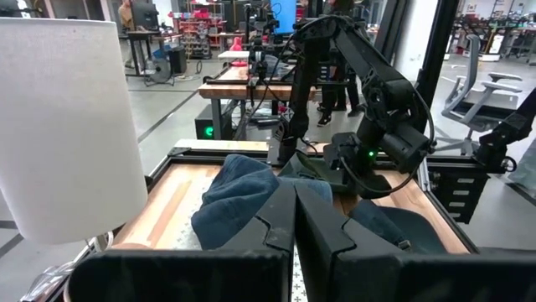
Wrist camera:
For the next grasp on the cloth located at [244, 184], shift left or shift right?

For the cloth located at [244, 184], it's left.

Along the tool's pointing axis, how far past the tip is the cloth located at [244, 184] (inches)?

10.6 in ahead.

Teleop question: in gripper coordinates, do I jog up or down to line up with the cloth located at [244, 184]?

Shift down.

